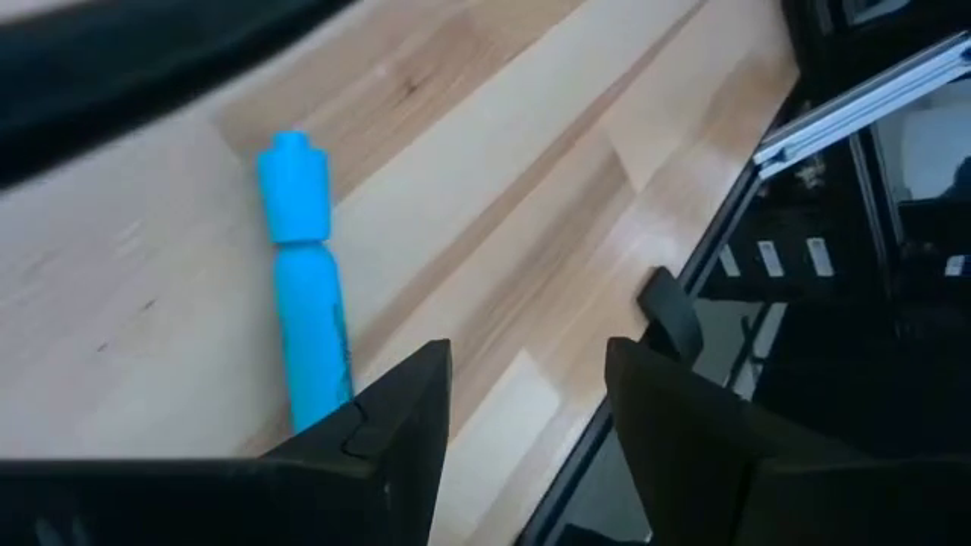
[request] Check whether the end effector's approach axis comes within 4 centimeters of the turquoise plastic marker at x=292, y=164.
[reply] no
[request] How far forward is the turquoise plastic marker, measured from the fingertips along where the gripper points? Measure in cm.
[reply] about 3 centimeters
